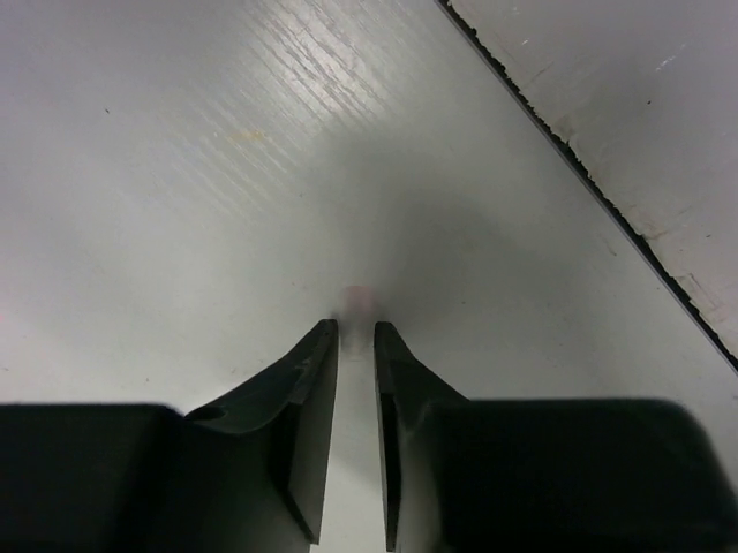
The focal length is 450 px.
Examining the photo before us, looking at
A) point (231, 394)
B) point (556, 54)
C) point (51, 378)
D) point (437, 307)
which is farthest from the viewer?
point (51, 378)

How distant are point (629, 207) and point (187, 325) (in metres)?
0.146

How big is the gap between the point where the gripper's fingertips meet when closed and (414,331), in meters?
0.020

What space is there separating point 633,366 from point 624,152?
72 mm

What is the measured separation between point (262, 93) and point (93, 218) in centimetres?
7.0

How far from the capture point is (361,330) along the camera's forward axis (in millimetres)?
152

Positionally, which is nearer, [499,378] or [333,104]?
[333,104]

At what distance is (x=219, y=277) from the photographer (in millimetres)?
149

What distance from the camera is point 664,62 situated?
0.354ft

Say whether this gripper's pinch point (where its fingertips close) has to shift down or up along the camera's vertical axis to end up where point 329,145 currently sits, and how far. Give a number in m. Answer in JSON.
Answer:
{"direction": "up", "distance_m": 0.055}

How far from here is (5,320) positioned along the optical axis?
16.5 centimetres

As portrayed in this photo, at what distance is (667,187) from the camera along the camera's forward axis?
0.121 meters

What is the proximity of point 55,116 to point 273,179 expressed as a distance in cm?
6.6

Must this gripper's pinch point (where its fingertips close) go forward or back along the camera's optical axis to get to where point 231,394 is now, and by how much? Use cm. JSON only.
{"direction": "back", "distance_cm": 6.1}

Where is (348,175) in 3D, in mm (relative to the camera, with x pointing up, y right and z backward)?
(31, -7, -130)

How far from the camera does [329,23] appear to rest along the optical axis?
0.113 metres

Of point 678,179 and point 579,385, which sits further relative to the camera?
point 579,385

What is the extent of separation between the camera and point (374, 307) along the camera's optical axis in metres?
0.148

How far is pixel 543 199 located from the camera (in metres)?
0.127

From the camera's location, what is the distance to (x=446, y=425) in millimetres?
34

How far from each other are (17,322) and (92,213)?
6.0 centimetres

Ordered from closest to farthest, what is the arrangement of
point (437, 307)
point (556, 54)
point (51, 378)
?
point (556, 54)
point (437, 307)
point (51, 378)

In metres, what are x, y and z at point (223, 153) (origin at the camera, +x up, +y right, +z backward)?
(0.037, -0.043, -0.130)

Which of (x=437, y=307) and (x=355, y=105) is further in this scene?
(x=437, y=307)

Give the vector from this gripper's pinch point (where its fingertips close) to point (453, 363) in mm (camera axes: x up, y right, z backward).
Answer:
(-11, 34, -6)

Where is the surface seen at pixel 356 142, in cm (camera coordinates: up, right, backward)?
(3.9, -0.4, -12.5)

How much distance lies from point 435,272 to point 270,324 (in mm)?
59
